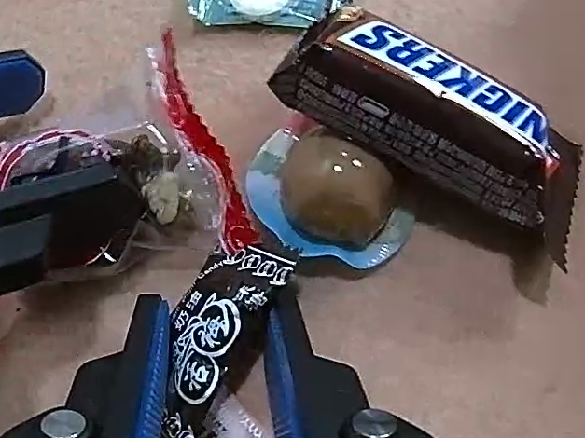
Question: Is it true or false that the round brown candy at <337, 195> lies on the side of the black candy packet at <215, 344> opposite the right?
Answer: false

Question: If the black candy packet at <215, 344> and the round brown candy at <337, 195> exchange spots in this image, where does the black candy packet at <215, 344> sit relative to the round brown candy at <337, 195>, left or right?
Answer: right

